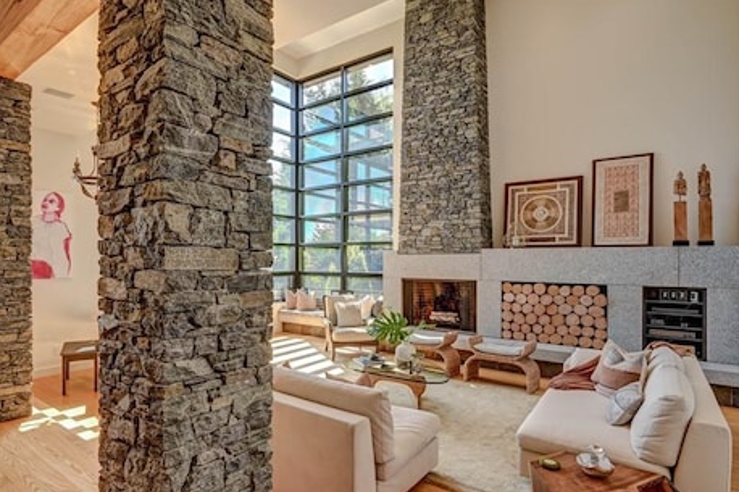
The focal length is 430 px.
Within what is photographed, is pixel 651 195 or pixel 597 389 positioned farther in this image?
pixel 651 195

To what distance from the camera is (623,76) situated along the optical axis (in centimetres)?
548

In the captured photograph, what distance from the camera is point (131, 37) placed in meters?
1.53

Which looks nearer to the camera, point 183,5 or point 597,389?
point 183,5

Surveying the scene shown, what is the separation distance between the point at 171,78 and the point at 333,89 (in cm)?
727

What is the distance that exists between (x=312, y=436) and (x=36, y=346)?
469 centimetres

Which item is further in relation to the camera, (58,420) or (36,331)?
(36,331)

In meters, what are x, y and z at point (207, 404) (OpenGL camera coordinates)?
(-0.60, -0.58, -1.50)

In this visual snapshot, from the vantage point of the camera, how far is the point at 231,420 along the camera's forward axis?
160cm

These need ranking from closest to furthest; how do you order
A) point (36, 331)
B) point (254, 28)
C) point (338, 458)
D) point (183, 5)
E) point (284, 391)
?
point (183, 5) → point (254, 28) → point (338, 458) → point (284, 391) → point (36, 331)

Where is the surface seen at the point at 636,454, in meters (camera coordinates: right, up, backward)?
(1.40, -1.11, -2.37)

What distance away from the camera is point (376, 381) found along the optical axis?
414cm

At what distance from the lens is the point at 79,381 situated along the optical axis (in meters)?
4.57

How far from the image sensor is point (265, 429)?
1.75 metres

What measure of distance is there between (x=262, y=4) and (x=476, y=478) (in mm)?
2892

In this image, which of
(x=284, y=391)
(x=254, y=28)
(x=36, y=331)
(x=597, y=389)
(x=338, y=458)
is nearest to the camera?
(x=254, y=28)

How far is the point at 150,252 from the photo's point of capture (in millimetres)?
1399

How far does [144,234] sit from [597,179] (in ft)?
18.0

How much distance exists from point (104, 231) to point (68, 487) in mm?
1895

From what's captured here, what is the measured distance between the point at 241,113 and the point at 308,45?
7.20m

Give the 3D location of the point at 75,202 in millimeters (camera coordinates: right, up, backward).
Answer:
(-3970, 583, -5400)

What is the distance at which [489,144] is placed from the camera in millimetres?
6309

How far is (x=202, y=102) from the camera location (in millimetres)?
1524
